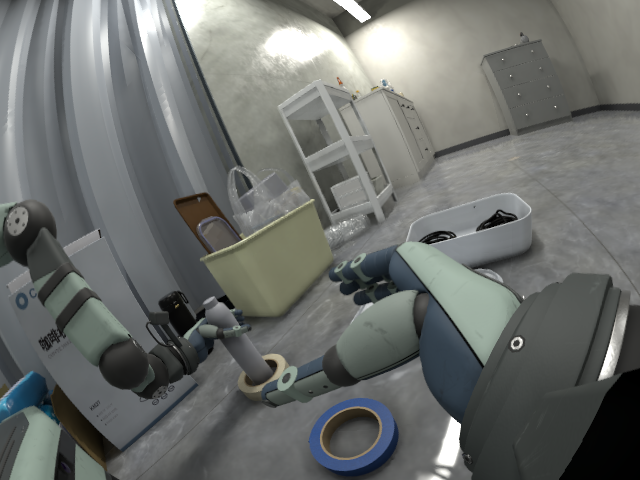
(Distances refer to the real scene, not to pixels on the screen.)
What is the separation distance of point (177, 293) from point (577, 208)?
1158mm

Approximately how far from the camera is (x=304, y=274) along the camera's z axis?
78.5cm

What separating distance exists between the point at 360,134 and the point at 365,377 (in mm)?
2008

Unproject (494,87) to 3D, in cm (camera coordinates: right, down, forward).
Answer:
(201.9, -176.5, 192.2)

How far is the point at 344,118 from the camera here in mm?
1845

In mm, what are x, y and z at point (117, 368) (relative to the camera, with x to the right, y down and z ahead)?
(-220, 139, 174)

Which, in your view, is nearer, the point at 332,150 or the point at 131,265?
the point at 131,265

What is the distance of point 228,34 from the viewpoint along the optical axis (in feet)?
3.391

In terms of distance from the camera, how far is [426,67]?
2354mm

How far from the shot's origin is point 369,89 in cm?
267.6

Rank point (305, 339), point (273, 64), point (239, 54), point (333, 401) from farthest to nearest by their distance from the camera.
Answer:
point (273, 64) > point (239, 54) > point (305, 339) > point (333, 401)

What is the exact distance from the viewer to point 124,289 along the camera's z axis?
0.414 meters

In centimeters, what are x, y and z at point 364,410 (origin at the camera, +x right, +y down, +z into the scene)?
(5.9, 22.5, 26.4)

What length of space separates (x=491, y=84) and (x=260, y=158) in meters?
2.897

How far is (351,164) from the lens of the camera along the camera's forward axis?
1761mm

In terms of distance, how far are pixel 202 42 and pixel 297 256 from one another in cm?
123.5

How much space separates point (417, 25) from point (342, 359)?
3671mm

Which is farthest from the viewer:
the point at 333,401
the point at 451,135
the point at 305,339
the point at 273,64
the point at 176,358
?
the point at 451,135

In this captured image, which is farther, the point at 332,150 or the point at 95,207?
the point at 332,150

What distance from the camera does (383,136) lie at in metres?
1.754

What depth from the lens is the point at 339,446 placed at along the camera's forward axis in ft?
0.784

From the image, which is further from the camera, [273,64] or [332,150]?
[273,64]

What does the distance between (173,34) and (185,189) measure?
3.448 ft
